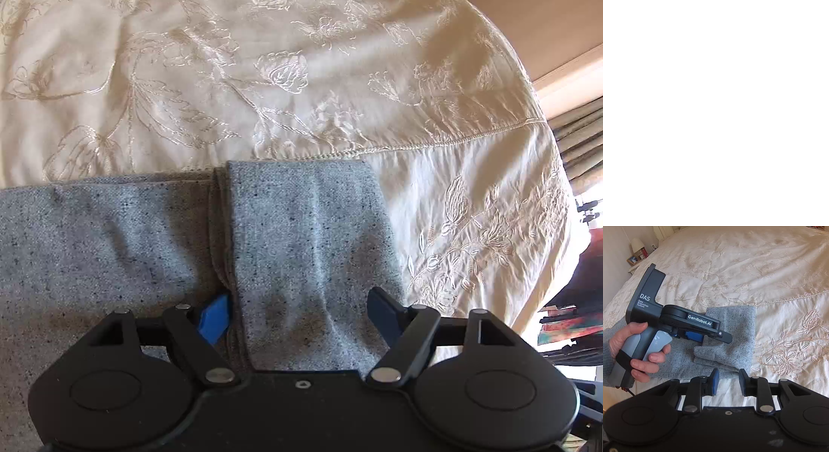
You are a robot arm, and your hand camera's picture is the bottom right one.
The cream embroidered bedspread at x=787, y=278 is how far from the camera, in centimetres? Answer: 31.8 cm
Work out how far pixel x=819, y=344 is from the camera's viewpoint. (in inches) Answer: 7.4 in
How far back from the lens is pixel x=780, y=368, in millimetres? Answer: 199 mm
